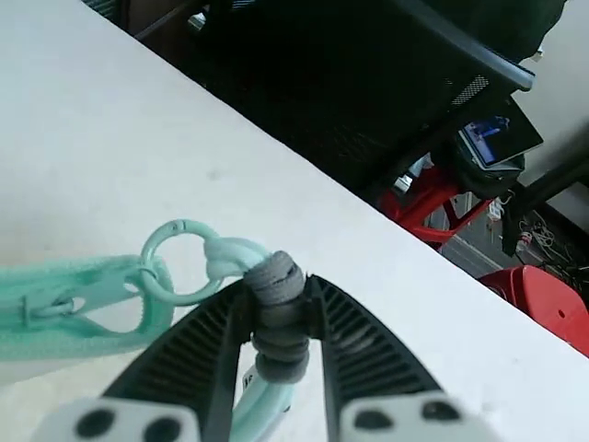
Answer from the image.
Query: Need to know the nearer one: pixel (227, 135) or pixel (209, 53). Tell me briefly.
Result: Pixel (227, 135).
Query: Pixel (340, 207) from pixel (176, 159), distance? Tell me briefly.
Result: Roughly 18.9 cm in a straight line.
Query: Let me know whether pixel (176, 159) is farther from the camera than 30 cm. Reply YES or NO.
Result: YES
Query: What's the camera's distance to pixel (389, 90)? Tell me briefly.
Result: It's roughly 66.2 cm from the lens.
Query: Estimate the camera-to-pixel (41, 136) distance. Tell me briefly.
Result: It's about 36.2 cm away.
